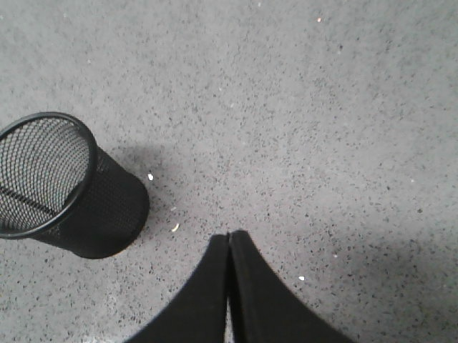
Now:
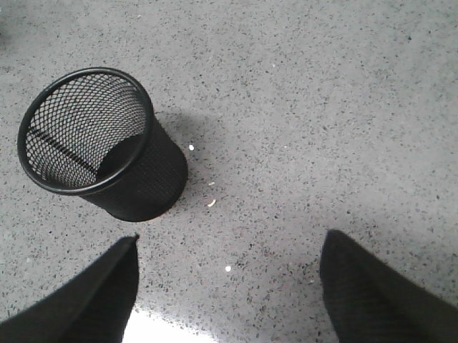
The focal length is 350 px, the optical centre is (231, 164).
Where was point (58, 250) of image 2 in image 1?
[27, 299]
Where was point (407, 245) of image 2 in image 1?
[366, 238]
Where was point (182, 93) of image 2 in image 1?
[137, 127]
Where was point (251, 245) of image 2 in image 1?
hidden
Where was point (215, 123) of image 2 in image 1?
[171, 150]
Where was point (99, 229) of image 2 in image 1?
[66, 271]
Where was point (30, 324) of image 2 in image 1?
on the gripper
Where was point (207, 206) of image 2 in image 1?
[172, 231]
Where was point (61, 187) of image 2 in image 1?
[13, 232]
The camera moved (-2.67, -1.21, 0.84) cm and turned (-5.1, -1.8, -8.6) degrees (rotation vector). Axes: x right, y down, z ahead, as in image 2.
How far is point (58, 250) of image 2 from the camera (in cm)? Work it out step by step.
Match in image 1: (27, 299)
Lens distortion: small
Without the rotation = (27, 299) rotated by (5.1, 1.8, 8.6) degrees = (32, 233)
Shift in x = 32 - 58 = -26 px
Pixels from centre = 32 - 231 = -199 px
Depth = (focal length * move right - pixels from centre * move ahead) / shift = (350 * (-2.67) - (-199) * 0.84) / (-26) = (-934.5 - (-167.16)) / (-26) = -767.34 / (-26) = 29.5 cm
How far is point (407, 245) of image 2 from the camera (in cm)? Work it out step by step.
Match in image 1: (366, 238)
Lens distortion: small
Without the rotation = (366, 238) rotated by (5.1, 1.8, 8.6) degrees = (366, 227)
Shift in x = 366 - 407 = -41 px
Pixels from centre = 366 - 231 = 135 px
Depth = (focal length * move right - pixels from centre * move ahead) / shift = (350 * (-2.67) - 135 * 0.84) / (-41) = (-934.5 - 113.4) / (-41) = -1047.9 / (-41) = 25.6 cm
